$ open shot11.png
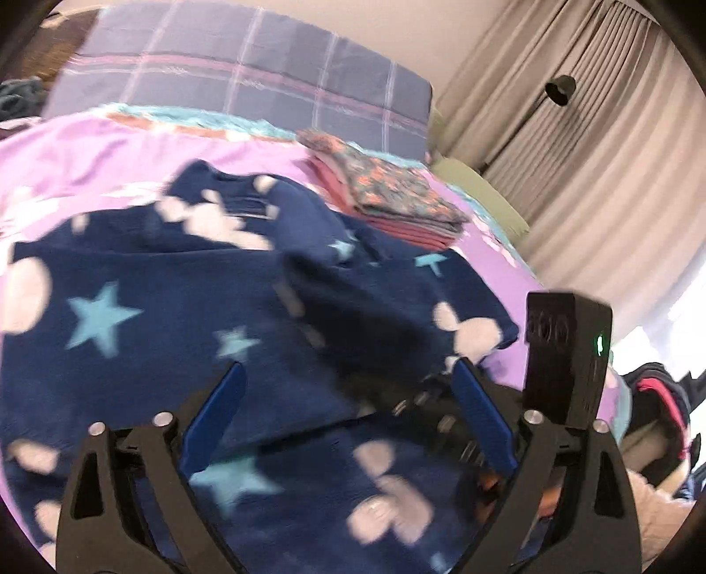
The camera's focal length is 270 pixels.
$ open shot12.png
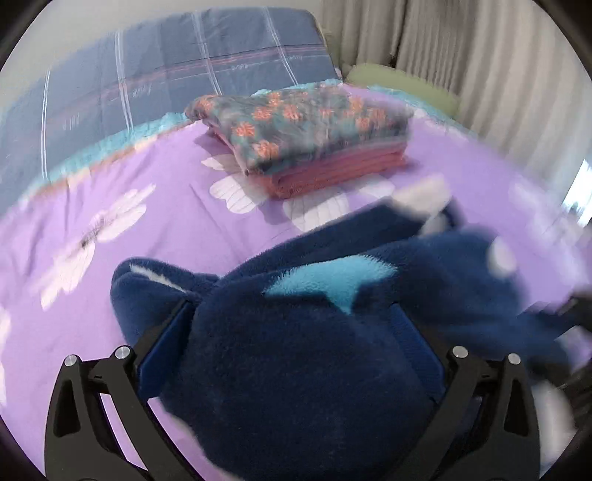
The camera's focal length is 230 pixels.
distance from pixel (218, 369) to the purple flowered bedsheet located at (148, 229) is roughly 16.0 cm
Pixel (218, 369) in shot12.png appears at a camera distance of 7.9 cm.
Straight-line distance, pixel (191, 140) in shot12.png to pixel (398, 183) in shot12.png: 37.3 cm.
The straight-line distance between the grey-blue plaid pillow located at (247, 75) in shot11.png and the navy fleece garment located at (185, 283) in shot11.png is 80.1 cm.
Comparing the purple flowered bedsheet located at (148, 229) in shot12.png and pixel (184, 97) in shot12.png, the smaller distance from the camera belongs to the purple flowered bedsheet located at (148, 229) in shot12.png.
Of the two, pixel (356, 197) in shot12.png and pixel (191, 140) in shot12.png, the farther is pixel (191, 140) in shot12.png.
